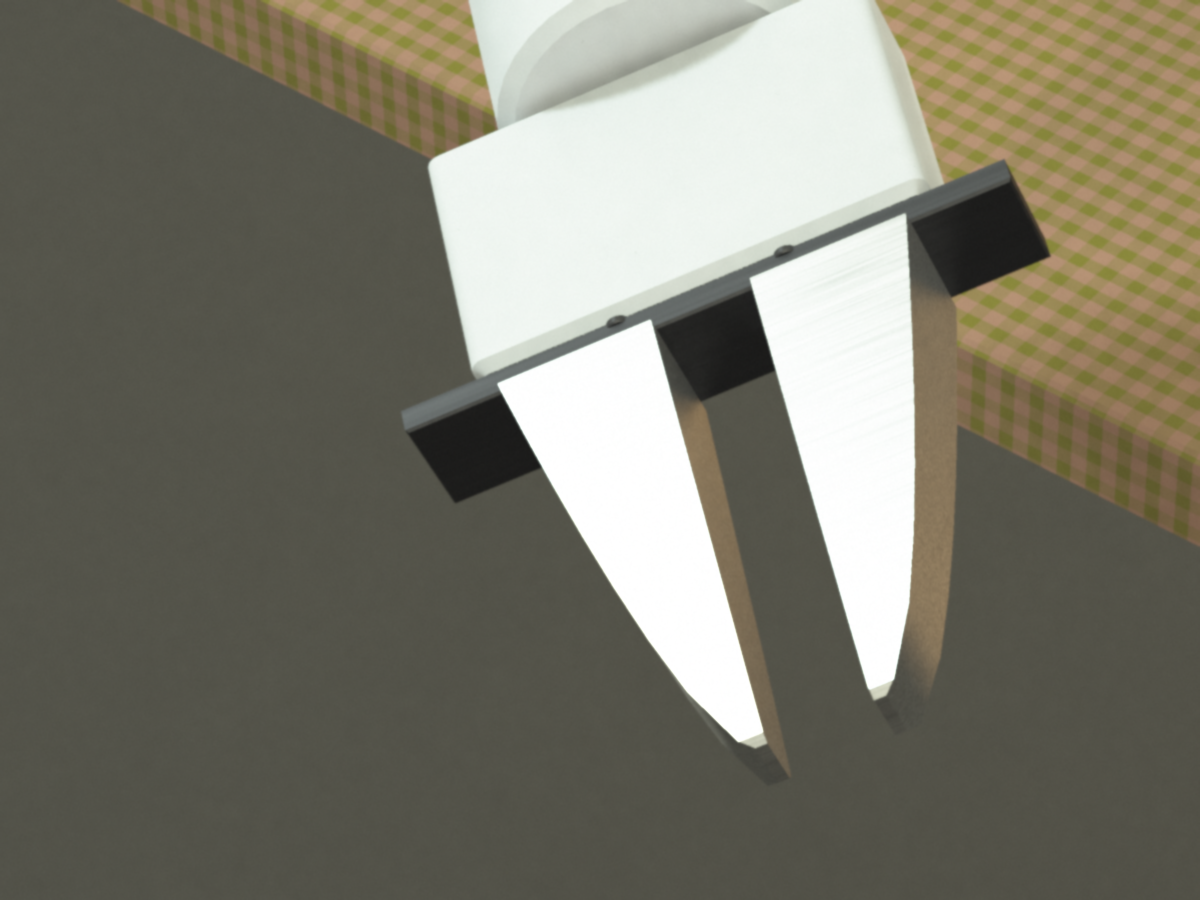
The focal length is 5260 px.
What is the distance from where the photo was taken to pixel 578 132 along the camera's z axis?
3.306ft

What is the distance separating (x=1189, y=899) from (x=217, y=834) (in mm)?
386

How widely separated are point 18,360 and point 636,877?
1.345ft

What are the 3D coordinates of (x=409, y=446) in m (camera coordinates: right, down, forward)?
(-0.082, -0.002, 2.259)

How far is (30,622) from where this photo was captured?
218.8 centimetres

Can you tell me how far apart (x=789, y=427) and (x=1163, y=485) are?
1.021 metres

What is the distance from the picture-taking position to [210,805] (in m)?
2.110

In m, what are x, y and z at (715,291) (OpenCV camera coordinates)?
(0.021, -0.029, 0.970)

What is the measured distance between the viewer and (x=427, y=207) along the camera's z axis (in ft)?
7.783

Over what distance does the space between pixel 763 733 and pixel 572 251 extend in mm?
122

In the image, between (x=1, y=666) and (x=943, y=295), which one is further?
(x=1, y=666)

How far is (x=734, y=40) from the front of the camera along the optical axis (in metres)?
1.006

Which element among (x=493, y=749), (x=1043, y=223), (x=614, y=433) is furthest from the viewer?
(x=493, y=749)

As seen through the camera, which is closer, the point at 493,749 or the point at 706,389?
the point at 706,389

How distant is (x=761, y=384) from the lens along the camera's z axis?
2282 millimetres

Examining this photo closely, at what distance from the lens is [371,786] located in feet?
6.941

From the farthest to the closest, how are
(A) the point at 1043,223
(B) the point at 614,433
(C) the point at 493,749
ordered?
1. (C) the point at 493,749
2. (A) the point at 1043,223
3. (B) the point at 614,433

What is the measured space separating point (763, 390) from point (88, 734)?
342mm

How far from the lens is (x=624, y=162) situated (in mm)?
998

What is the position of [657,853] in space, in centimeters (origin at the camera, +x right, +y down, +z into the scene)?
(2.3, 16.0, 208.6)

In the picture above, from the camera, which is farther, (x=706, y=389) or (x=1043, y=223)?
(x=1043, y=223)

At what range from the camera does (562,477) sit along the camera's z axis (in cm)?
95.6

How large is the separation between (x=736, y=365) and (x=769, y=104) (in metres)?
0.051
